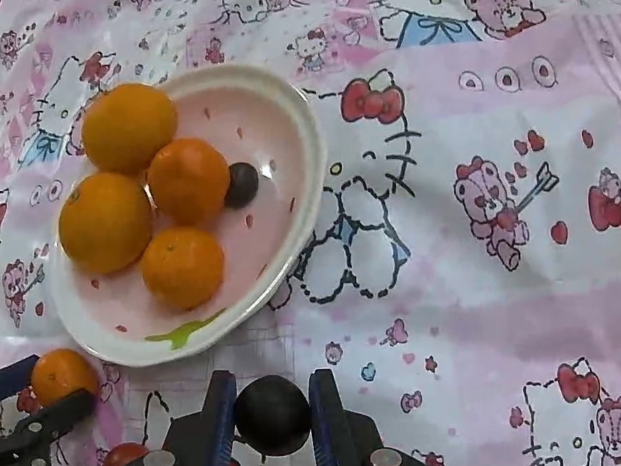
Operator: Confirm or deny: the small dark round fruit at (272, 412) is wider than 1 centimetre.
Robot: Yes
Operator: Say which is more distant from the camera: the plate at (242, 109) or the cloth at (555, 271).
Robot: The plate
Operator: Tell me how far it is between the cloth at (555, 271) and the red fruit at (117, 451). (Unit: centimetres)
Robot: 23.5 centimetres
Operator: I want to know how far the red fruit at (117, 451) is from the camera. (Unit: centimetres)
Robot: 19.7 centimetres
